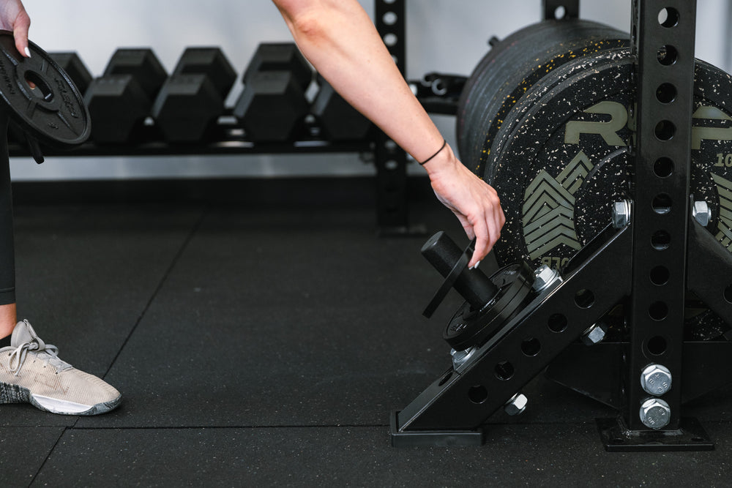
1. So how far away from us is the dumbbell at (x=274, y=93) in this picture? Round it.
9 ft
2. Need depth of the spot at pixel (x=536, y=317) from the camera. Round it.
5 ft
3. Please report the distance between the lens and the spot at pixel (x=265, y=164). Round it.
10 ft
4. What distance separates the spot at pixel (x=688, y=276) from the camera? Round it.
5 ft
